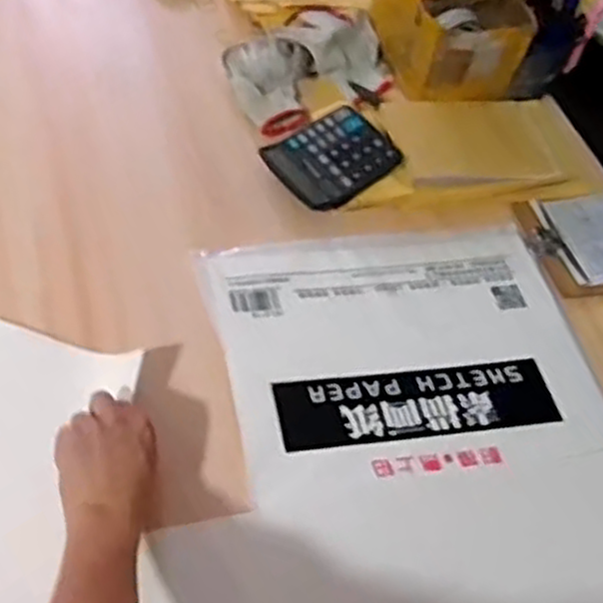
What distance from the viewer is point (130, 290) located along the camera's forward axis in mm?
837

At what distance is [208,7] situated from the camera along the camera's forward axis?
1115 millimetres

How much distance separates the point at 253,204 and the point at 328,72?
0.853 feet

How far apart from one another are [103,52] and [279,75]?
0.250m

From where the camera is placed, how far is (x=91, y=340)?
0.787 m

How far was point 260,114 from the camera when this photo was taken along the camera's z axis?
99.4 cm

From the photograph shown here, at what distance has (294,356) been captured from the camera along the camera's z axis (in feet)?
2.634

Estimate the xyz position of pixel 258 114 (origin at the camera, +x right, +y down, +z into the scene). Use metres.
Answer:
(-0.058, -0.245, 0.995)

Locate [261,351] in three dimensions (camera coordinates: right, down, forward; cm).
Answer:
(-4.4, 5.0, 80.0)

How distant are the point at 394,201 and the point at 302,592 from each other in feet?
1.548

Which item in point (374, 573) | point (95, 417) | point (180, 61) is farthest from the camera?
point (180, 61)

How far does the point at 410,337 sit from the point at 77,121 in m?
0.501

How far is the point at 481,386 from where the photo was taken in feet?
2.730

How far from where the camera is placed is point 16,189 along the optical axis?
884 millimetres

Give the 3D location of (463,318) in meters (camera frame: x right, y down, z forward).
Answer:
(0.172, 0.016, 0.876)

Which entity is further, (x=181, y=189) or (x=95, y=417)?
(x=181, y=189)

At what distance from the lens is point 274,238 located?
0.906 m

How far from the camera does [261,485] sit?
28.44 inches

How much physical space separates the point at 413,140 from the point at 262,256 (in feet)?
0.960

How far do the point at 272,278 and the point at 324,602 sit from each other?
0.330 metres

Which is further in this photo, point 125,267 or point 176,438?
point 125,267

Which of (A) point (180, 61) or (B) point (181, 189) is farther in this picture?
(A) point (180, 61)

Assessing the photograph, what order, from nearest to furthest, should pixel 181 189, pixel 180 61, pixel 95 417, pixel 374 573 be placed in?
pixel 95 417 < pixel 374 573 < pixel 181 189 < pixel 180 61
